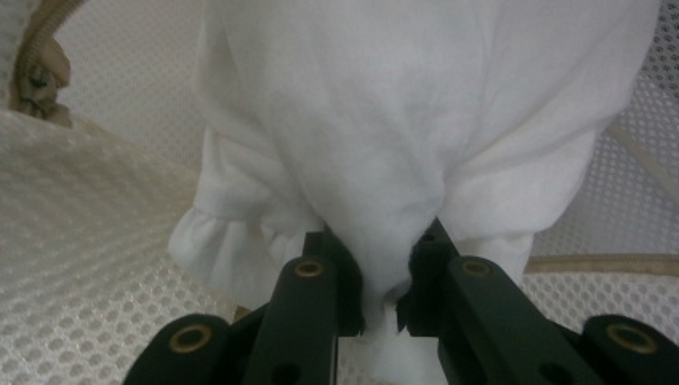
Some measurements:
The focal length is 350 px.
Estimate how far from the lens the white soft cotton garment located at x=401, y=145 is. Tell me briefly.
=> 7.6 cm, roughly.
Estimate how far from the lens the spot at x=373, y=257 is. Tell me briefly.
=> 8.0 cm, roughly.
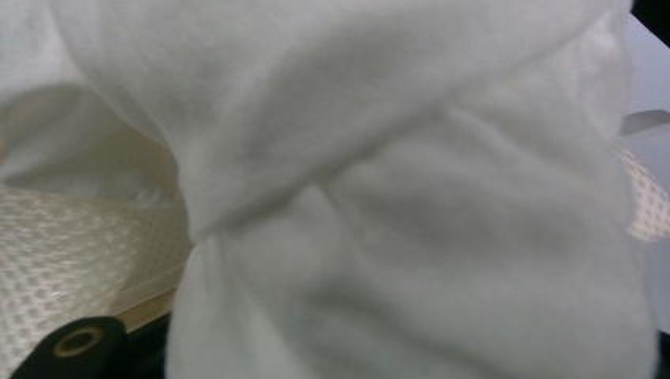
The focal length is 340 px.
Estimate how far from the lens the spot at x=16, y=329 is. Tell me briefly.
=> 10.2 cm, roughly.
